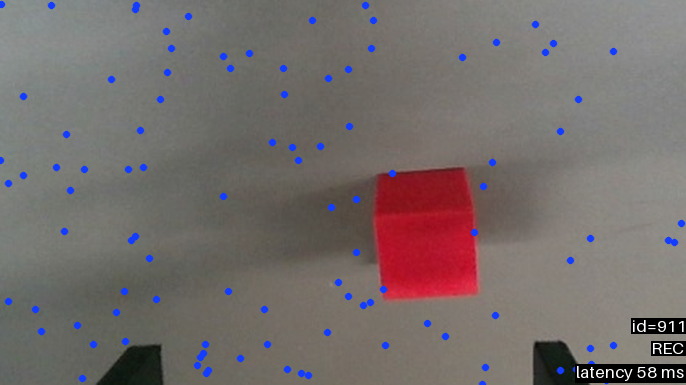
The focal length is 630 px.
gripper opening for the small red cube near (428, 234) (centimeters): 3.6
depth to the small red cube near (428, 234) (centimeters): 22.2
